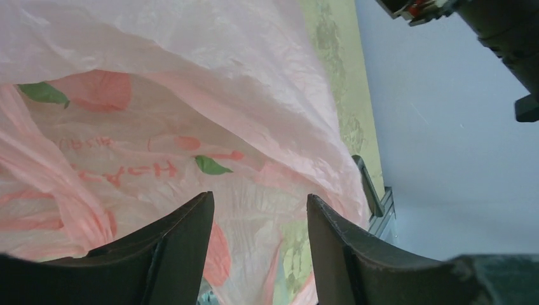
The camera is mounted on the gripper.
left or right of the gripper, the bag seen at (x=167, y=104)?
Looks like left.
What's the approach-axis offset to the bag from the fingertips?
Estimated 4.6 inches.
